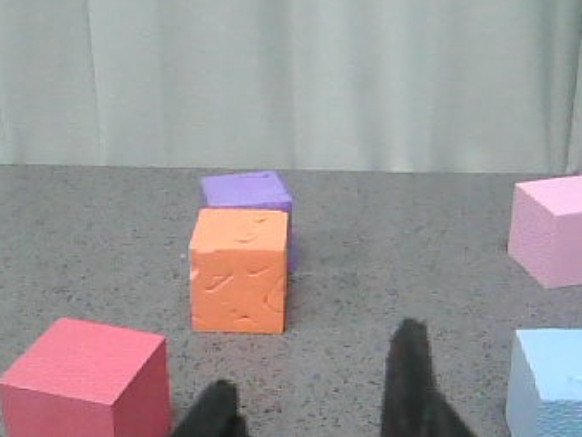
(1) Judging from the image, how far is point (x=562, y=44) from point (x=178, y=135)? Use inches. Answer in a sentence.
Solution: Going straight from point (x=562, y=44) to point (x=178, y=135) covers 14.3 in.
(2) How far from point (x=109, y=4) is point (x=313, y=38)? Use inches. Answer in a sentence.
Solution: The actual distance between point (x=313, y=38) and point (x=109, y=4) is close to 7.1 in.
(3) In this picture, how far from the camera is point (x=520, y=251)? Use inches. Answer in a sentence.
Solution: Point (x=520, y=251) lies at roughly 25.0 in from the camera.
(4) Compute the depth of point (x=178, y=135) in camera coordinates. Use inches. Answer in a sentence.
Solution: As far as I can tell, point (x=178, y=135) is 32.0 in from the camera.
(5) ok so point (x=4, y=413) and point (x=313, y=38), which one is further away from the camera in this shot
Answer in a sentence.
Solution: Looking at point (x=4, y=413) and point (x=313, y=38), the one further back is point (x=313, y=38).
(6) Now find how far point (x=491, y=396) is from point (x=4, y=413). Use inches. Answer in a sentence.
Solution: Going straight from point (x=4, y=413) to point (x=491, y=396) covers 10.5 in.
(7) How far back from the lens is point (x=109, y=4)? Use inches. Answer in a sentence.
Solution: The distance between the lens and point (x=109, y=4) is 29.9 in.
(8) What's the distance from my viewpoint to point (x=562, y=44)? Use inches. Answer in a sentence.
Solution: The distance from the camera to point (x=562, y=44) is 30.1 in.
